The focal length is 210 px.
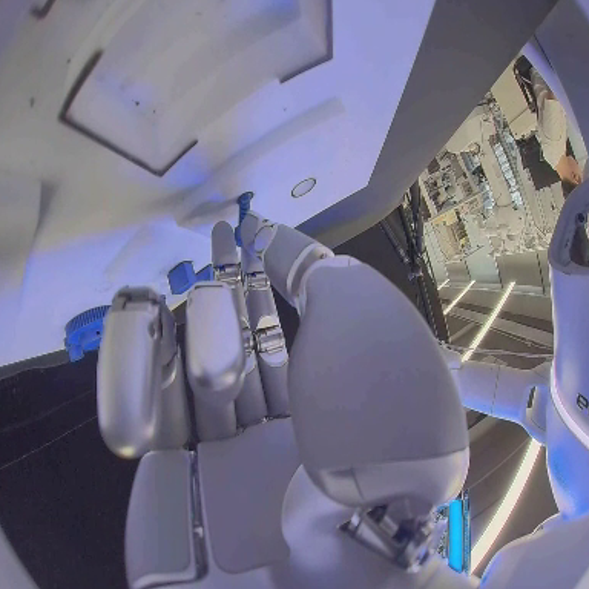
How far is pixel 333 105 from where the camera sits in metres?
0.09

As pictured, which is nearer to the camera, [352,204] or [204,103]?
[204,103]

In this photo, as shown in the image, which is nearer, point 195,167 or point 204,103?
point 204,103

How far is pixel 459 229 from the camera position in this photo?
8.246ft

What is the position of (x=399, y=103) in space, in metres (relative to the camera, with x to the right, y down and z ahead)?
(0.074, -0.111, 0.113)

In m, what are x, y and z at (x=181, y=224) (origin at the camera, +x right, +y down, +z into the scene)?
(-0.074, -0.036, 0.122)

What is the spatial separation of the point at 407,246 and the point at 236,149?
739mm

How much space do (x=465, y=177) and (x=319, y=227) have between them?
3487 millimetres

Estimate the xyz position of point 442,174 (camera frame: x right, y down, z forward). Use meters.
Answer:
(2.253, -1.489, 2.468)

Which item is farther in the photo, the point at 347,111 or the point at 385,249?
the point at 385,249

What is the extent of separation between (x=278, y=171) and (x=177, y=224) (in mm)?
72

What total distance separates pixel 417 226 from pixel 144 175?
713mm

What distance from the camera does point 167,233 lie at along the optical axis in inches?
4.76

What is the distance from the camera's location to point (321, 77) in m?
0.07

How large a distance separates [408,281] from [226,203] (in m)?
0.70

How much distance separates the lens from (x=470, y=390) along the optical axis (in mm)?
340

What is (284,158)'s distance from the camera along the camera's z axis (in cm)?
11.9

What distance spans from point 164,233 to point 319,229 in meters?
0.27

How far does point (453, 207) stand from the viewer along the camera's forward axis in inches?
94.66

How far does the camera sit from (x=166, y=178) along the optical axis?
8.3 centimetres

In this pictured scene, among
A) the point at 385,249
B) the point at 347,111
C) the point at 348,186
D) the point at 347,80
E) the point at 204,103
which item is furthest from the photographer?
the point at 385,249

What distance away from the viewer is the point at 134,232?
9.8 cm

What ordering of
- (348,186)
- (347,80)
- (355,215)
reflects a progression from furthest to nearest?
(355,215) > (348,186) > (347,80)
